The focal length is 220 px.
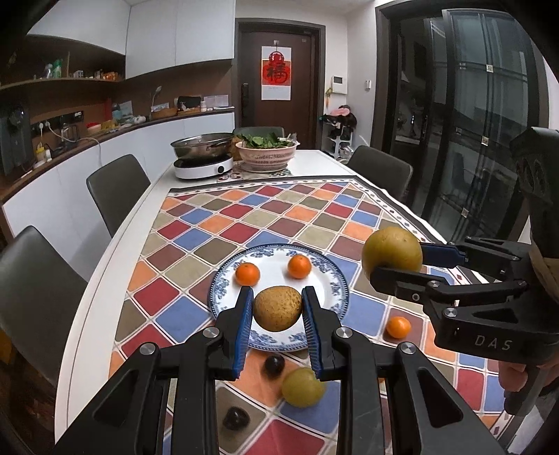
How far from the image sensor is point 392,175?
735 millimetres

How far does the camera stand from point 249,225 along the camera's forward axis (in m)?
0.499

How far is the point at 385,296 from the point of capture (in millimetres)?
324

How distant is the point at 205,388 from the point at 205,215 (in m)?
0.525

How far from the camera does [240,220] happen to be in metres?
0.519

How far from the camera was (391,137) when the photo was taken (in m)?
1.660

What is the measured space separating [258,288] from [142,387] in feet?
0.973

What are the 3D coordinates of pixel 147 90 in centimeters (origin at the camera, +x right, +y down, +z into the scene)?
(-127.4, -145.2, 145.9)

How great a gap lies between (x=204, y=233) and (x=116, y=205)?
516 millimetres

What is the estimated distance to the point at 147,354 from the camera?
60 mm

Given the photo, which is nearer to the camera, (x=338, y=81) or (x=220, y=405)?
(x=220, y=405)

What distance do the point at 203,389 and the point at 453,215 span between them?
5.360 feet

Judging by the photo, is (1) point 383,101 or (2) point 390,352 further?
(1) point 383,101

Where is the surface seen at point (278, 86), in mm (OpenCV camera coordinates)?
(13, -1660, 1942)

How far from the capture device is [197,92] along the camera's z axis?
1.634 metres

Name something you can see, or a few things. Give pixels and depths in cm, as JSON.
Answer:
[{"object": "table", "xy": [105, 279], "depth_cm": 33.3}, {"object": "plate", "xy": [335, 279], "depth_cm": 34.2}]

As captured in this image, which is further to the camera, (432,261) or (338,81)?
(338,81)

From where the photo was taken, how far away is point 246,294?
111mm
